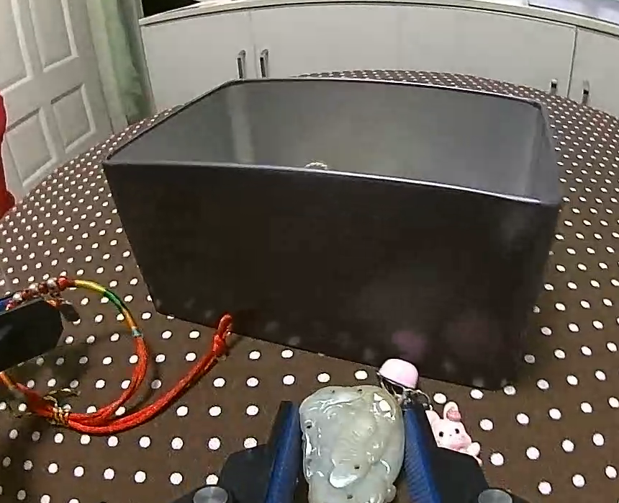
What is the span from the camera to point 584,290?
0.525 feet

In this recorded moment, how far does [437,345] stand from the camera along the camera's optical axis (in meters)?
0.13

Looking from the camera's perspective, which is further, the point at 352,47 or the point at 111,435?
the point at 352,47

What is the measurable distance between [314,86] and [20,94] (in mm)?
1903

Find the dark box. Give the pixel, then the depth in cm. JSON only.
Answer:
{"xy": [335, 256], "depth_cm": 12.2}

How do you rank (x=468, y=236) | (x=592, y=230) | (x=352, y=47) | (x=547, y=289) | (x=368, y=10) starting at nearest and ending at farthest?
(x=468, y=236), (x=547, y=289), (x=592, y=230), (x=368, y=10), (x=352, y=47)

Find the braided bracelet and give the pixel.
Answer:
(112, 407)

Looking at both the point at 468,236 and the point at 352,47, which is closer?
the point at 468,236

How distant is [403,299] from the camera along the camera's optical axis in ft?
0.40

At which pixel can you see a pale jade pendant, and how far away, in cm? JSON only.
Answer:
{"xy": [352, 462], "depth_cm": 10.5}

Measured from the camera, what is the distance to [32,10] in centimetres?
143.9

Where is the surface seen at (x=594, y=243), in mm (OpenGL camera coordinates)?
(138, 8, -185)

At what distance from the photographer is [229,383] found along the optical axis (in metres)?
0.14

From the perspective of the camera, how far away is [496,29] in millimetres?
782

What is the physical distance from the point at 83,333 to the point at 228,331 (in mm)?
68

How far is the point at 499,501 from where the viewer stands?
69 mm

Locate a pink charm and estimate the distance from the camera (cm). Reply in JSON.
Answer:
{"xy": [396, 372], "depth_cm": 13.0}

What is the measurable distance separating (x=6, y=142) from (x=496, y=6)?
5.813ft

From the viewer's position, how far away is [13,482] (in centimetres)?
11.3

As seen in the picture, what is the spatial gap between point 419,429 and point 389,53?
96.6cm

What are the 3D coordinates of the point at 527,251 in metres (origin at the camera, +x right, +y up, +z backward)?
(0.052, 0.001, -0.098)
